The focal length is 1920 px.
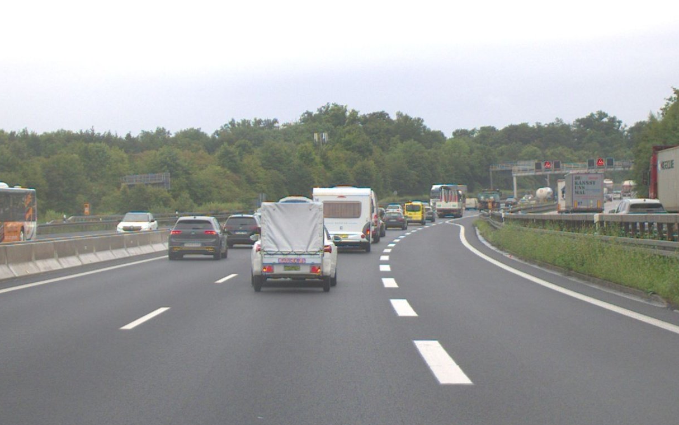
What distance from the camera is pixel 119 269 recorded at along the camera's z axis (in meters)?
52.3

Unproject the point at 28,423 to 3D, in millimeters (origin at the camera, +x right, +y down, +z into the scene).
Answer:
(-2281, 1533, 14024)

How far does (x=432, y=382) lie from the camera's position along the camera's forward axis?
703 inches

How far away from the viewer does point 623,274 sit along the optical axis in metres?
43.1

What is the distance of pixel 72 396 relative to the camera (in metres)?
16.1

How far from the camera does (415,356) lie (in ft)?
68.1

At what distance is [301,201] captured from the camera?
37.4 m

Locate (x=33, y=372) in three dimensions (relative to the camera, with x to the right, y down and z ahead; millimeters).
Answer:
(-2975, 1548, 18605)

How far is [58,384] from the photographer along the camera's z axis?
1721cm

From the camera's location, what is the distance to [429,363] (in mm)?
19953

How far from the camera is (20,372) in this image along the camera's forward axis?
18.5 metres
